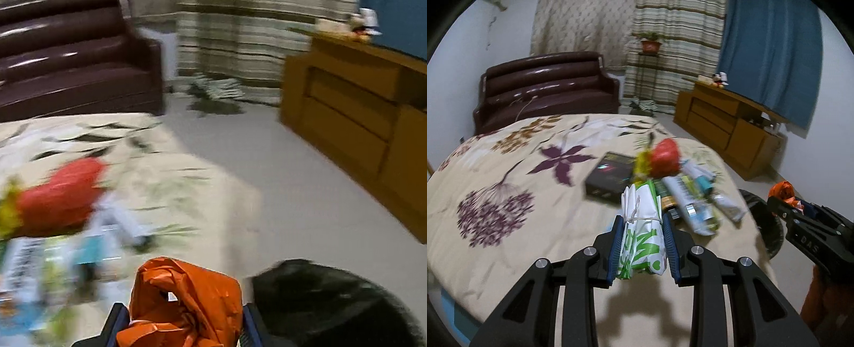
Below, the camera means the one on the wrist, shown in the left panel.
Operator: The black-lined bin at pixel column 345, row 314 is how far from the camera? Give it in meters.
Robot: 0.36
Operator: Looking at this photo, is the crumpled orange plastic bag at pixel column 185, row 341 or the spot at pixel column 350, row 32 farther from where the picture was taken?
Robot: spot at pixel column 350, row 32
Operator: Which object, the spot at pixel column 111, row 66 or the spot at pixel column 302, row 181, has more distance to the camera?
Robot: spot at pixel column 111, row 66
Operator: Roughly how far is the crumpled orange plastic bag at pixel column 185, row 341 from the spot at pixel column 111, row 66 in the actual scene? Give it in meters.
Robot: 2.40
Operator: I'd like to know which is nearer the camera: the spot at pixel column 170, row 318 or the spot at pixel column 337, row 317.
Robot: spot at pixel column 170, row 318
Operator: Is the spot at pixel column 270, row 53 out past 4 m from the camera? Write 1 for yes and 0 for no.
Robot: 0
